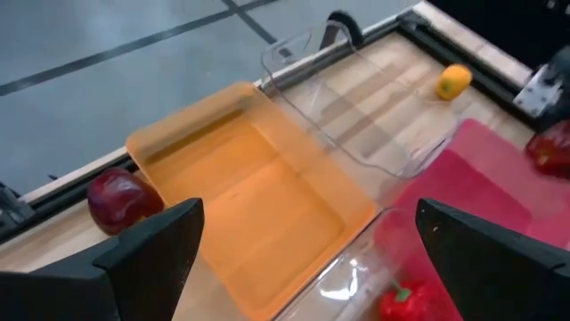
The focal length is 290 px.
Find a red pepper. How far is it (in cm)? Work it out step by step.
Pixel: (412, 302)
Edges: (380, 300), (443, 300)
Apparent size = 443 - 380 = 63 px
True size: about 6.5 cm
Distance from the camera = focal length * true size / apparent size = 290 * 6.5 / 63 = 29.9 cm
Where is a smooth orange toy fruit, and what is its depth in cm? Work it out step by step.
Pixel: (456, 77)
Edges: (442, 72), (461, 90)
Apparent size = sqrt((461 - 442)^2 + (90 - 72)^2) = 26 px
True size: about 4.9 cm
Distance from the camera = focal length * true size / apparent size = 290 * 4.9 / 26 = 54.7 cm
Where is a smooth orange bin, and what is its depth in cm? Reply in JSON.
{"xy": [226, 152], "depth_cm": 41.8}
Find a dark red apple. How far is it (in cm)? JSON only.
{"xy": [123, 200], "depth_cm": 29.8}
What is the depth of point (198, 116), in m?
0.391
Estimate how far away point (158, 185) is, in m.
0.374
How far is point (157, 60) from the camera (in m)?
1.656
